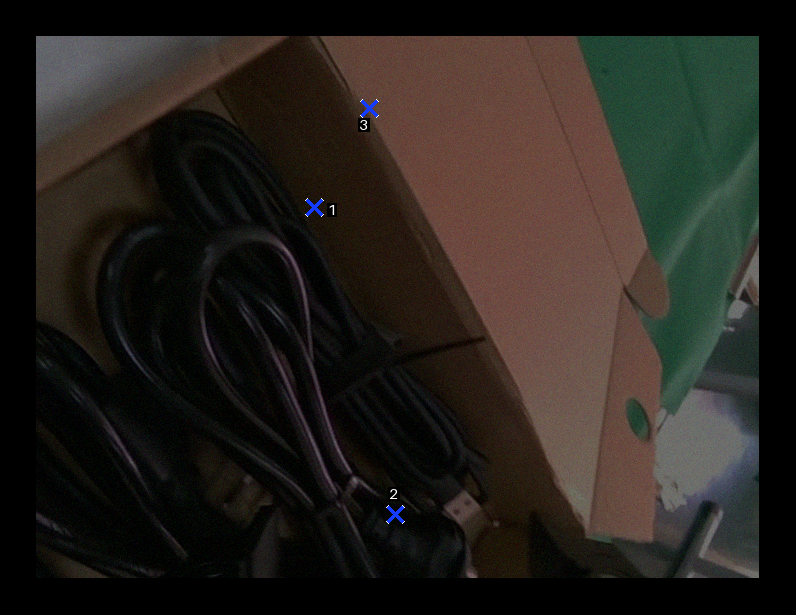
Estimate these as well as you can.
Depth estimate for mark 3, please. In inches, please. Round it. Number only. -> 7
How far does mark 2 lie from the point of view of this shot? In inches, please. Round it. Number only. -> 8
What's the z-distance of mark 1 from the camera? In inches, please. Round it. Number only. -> 8
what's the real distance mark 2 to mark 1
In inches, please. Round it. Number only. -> 4
